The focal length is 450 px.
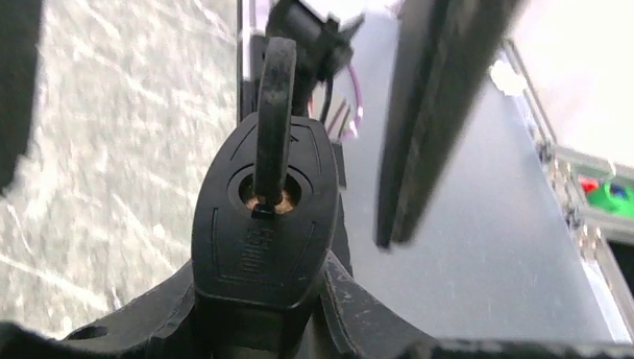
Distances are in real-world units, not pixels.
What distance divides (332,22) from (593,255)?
534 mm

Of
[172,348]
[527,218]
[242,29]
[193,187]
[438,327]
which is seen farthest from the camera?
[527,218]

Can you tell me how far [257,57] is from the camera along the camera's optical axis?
566 mm

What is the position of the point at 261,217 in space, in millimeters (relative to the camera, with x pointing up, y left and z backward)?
(-8, 11, -90)

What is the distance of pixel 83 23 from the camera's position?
1.584 feet

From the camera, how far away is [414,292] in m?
0.486

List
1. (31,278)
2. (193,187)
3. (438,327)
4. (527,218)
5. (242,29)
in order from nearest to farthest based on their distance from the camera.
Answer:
(31,278) → (193,187) → (438,327) → (242,29) → (527,218)

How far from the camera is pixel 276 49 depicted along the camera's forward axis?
0.281 ft

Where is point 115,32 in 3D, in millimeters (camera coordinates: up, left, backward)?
(165, 227, -496)

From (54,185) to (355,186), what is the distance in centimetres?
31.1

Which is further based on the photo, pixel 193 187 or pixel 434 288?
pixel 434 288

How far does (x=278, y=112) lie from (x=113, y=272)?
332 millimetres

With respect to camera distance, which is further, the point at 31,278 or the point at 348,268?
the point at 348,268

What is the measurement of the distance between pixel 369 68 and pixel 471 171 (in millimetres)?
208

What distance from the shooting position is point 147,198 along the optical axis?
0.406m

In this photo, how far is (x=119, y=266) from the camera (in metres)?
0.362

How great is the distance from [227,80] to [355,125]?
0.169 meters

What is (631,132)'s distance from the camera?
0.926 m

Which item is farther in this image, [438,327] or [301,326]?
[438,327]

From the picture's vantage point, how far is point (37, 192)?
36.3 cm

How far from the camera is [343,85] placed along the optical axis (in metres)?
0.621

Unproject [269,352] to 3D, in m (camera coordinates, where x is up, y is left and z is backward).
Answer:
(-0.036, 0.010, -0.091)

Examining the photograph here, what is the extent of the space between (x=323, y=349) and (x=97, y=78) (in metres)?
0.455
